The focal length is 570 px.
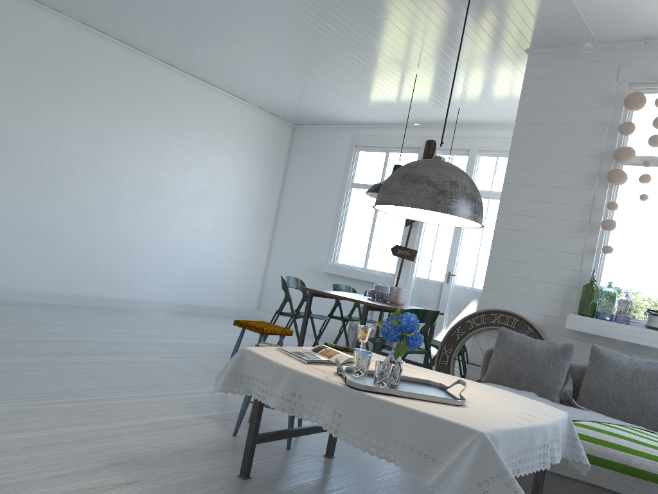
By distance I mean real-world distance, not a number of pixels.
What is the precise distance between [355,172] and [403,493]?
7.01 meters

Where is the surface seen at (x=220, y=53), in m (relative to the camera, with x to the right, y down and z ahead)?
(-1.42, -2.68, 7.47)

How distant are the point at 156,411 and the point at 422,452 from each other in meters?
2.28

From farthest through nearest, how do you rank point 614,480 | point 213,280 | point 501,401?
1. point 213,280
2. point 614,480
3. point 501,401

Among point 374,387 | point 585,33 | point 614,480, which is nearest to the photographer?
point 374,387

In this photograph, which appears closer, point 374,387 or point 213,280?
point 374,387

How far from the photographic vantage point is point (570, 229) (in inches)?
203

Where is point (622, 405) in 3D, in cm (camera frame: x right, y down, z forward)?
(215, 108, 417)

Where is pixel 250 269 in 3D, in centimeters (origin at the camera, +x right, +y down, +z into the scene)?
(-143, 23, 1037)

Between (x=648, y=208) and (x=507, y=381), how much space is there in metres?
1.93

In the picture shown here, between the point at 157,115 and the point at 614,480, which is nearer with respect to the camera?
the point at 614,480

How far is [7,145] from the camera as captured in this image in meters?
6.91

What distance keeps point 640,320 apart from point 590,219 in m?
0.96

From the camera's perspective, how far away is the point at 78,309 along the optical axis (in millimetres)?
7531

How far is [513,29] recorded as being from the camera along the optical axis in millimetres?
5229

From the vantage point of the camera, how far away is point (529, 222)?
538cm

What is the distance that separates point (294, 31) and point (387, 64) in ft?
3.82

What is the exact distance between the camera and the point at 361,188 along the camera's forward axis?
9.63 m

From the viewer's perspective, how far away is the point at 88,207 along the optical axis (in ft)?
25.7

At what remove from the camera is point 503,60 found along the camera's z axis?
5949 mm

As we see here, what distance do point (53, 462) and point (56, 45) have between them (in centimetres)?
607

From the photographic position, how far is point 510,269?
5.44 metres

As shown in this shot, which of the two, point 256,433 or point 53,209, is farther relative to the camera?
point 53,209
